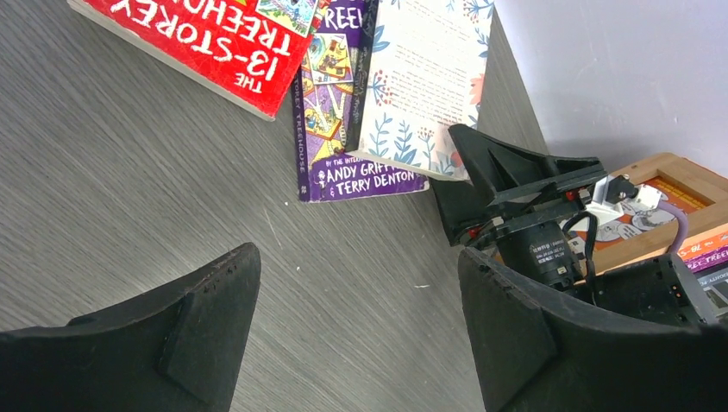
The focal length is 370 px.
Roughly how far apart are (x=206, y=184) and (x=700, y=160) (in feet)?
1.990

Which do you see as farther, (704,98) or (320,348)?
(704,98)

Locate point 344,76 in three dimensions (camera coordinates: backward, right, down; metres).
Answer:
(-0.309, -0.016, -0.107)

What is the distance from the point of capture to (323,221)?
12.95 inches

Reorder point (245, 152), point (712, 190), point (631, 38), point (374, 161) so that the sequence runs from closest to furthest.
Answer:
point (245, 152) < point (374, 161) < point (712, 190) < point (631, 38)

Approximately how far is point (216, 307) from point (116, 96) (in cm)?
19.3

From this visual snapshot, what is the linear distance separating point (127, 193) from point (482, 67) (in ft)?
1.058

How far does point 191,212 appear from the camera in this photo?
0.853 ft

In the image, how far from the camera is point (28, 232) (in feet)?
0.676

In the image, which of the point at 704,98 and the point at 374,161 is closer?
the point at 374,161

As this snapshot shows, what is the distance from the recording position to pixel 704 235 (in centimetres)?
37.5

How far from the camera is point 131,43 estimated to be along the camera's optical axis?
233mm

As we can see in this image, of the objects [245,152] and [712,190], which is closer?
[245,152]

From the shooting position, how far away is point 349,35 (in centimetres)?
31.0

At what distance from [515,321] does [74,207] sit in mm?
246

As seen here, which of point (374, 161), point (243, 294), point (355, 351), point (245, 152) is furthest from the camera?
point (355, 351)

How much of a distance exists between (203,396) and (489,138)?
0.284 metres

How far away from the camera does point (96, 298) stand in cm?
22.7

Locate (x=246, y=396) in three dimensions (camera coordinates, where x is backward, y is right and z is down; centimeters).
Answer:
(-29.0, -9.3, 14.9)

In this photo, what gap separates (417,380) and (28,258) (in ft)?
1.196

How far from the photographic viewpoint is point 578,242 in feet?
1.194

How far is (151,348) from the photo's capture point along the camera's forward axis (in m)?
0.073

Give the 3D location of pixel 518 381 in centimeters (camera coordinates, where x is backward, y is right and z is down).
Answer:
(-9.0, 3.8, 4.3)
